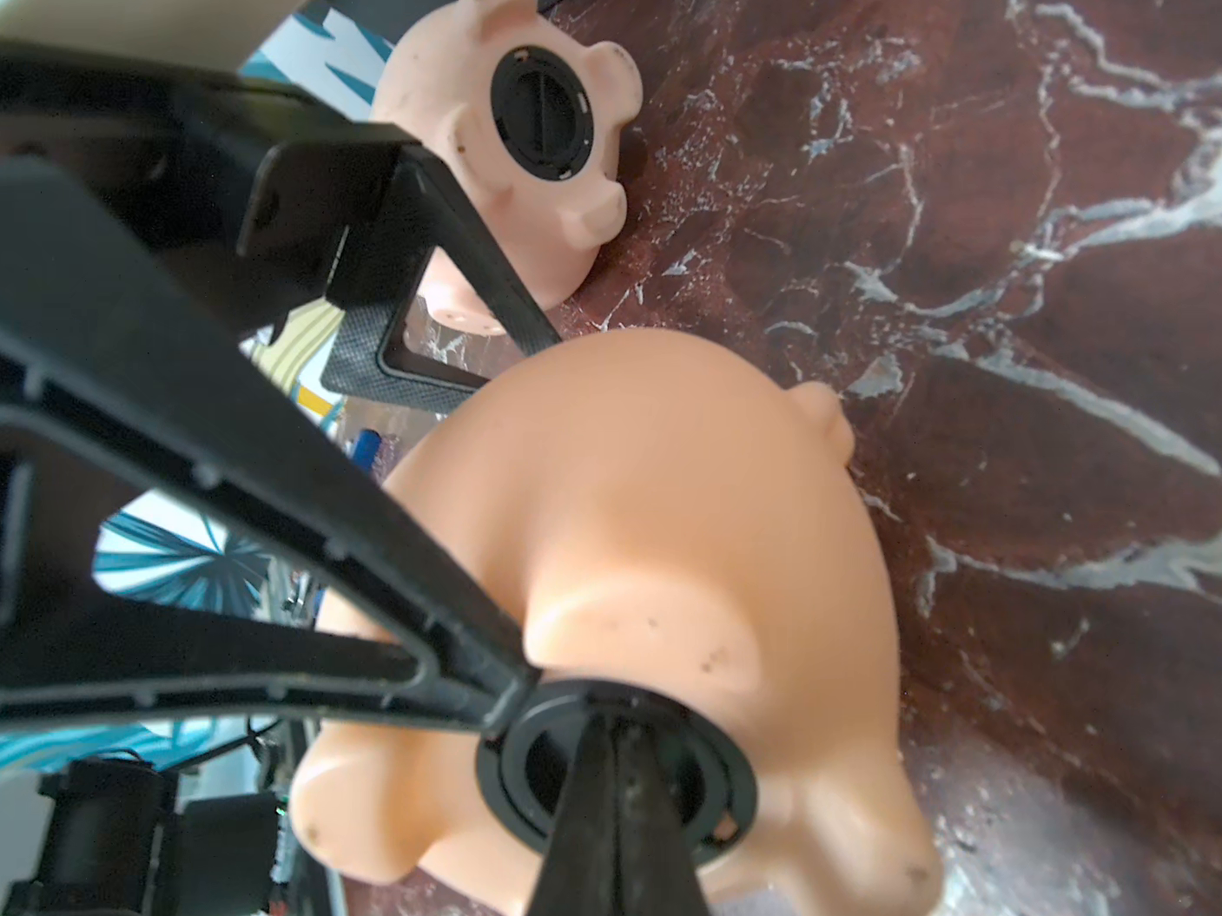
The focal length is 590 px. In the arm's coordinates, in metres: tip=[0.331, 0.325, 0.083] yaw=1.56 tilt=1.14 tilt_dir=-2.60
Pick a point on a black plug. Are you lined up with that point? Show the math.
Black plug: at (728, 791)
Spot straight below the gripper: (614, 749)
Gap right in the picture ≈ 0.020 m
Gap up in the picture ≈ -0.004 m
Picture right, in the arm's axes = (cos(yaw), sin(yaw)) = (cos(1.56), sin(1.56)) = (0.011, 1.000)
Picture up, in the arm's axes = (-sin(yaw), cos(yaw)) = (-1.000, 0.011)
Move = gap right * picture right + gap up * picture up = 0.020 * (0.011, 1.000) + (-0.004) * (-1.000, 0.011) = (0.004, 0.020) m
New position = tip + move = (0.331, 0.325) + (0.004, 0.020) = (0.335, 0.345) m
Length of the move = sqrt(0.004^2 + 0.020^2) = 0.02040 m
Lined up (within 0.02 m)? 0.02040 >= 0.02, so no
